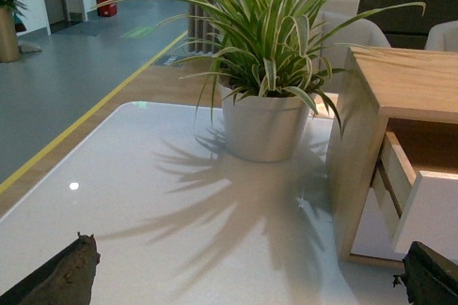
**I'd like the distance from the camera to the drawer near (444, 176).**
approximately 0.269m

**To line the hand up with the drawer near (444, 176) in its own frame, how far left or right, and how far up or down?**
right by 0.159m, down by 0.068m

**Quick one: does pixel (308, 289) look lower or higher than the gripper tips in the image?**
lower

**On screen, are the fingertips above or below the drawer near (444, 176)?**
below

